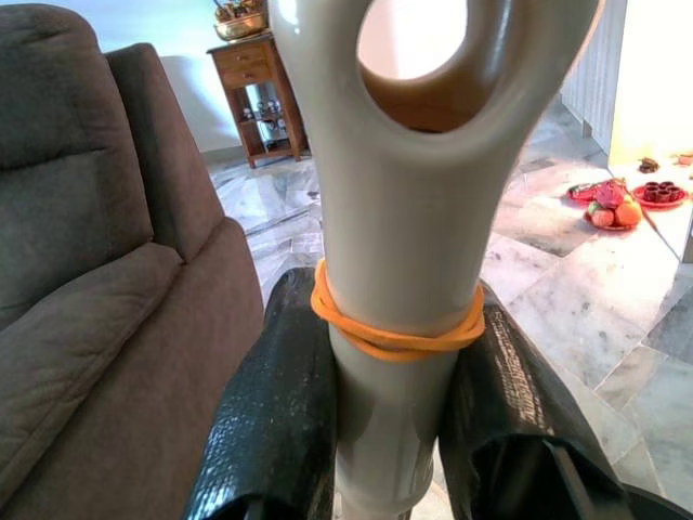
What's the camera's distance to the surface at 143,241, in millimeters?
818mm.
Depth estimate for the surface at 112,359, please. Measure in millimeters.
631mm.
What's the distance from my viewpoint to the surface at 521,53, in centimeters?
5.7cm.
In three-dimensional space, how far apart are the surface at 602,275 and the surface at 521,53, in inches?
53.0in.
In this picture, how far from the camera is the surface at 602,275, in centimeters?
122.1cm.
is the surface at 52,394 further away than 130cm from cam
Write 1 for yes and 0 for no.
0
